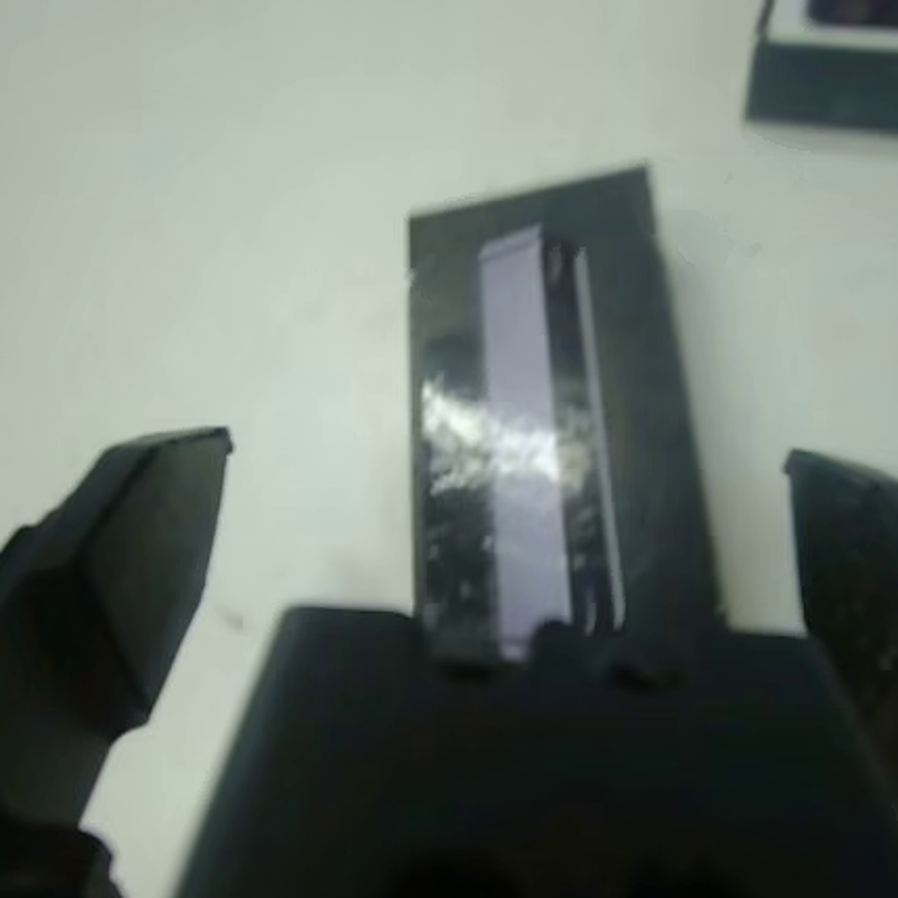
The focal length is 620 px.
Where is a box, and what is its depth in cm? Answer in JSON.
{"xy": [559, 511], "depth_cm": 10.5}
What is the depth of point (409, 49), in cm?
18.7
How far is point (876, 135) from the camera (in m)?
0.144
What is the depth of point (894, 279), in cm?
13.3
